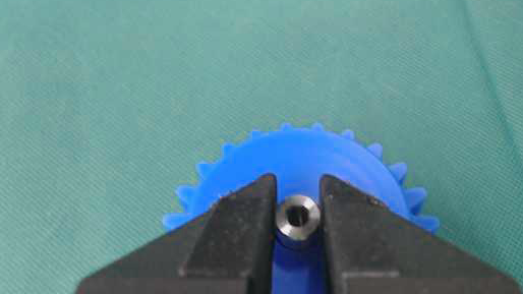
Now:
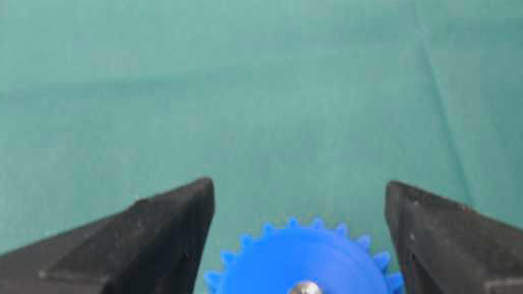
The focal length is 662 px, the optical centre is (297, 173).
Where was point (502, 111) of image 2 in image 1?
out of view
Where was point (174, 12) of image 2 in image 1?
out of view
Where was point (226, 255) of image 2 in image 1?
[202, 165]
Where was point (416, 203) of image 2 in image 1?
on the gripper
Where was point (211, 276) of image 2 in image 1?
[186, 189]
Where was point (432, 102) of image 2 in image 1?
out of view
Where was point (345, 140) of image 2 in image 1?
[350, 41]
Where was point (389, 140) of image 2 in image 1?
[402, 41]
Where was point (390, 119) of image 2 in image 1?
[403, 17]
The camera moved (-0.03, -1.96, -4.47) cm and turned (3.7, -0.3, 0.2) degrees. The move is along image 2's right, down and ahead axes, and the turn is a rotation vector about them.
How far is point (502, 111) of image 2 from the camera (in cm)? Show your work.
Match in image 1: out of view, so can't triangulate
Depth ≈ 31.0 cm
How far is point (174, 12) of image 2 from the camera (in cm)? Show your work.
Match in image 1: out of view, so can't triangulate
Depth ≈ 34.7 cm
